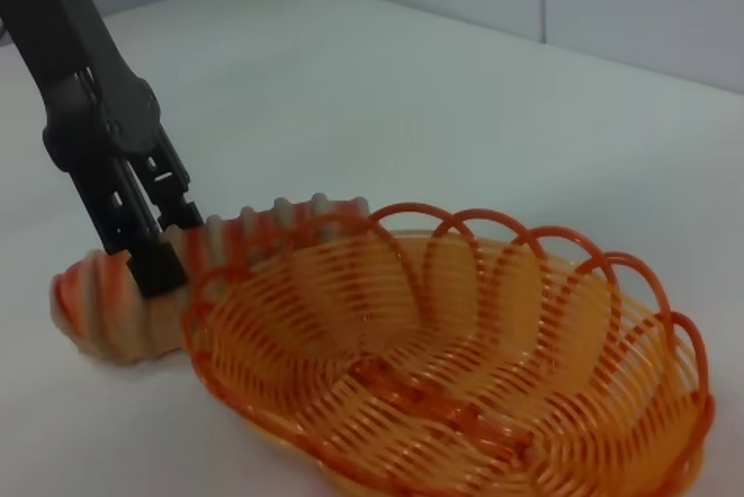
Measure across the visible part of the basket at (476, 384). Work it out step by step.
True span ≈ 18.2 cm
Edges: (190, 304), (705, 433)
Apparent span = √((705 − 190)² + (433 − 304)²) = 531 px
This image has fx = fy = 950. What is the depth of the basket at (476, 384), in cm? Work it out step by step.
Distance from the camera = focal length × true span / apparent span = 950 × 18.2 / 531 = 32.6 cm
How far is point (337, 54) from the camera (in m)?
0.722
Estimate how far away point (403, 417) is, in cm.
32.8
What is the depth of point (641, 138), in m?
0.524
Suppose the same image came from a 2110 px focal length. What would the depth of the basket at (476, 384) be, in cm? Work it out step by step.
Distance from the camera = focal length × true span / apparent span = 2110 × 18.2 / 531 = 72.3 cm
